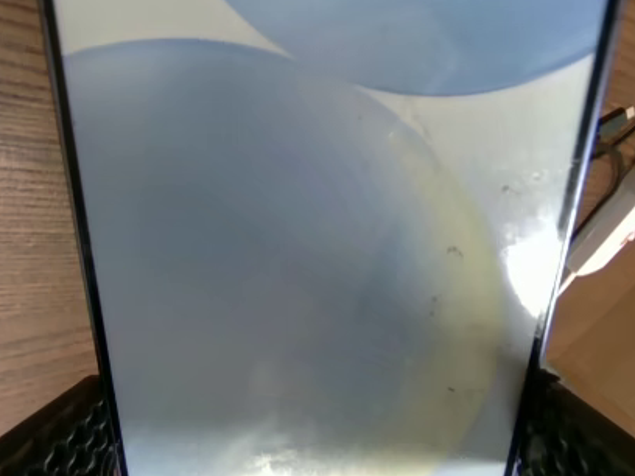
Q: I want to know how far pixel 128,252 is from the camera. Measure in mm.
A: 71 mm.
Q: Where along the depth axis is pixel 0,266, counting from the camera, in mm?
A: Roughly 189 mm from the viewpoint.
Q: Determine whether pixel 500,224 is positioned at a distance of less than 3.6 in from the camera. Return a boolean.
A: True
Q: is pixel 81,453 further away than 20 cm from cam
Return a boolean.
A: False
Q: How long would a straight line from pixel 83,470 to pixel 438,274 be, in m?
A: Looks like 0.065 m.
